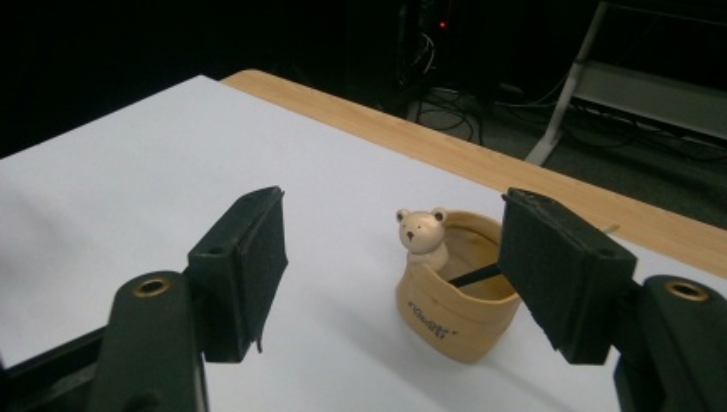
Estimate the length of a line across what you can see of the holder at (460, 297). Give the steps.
Actual size: about 10.2 cm
Edges: (458, 210), (458, 361)
Apparent size = 361 - 210 = 151 px
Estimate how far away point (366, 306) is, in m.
0.294
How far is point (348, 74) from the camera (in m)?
1.524
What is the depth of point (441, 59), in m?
1.897
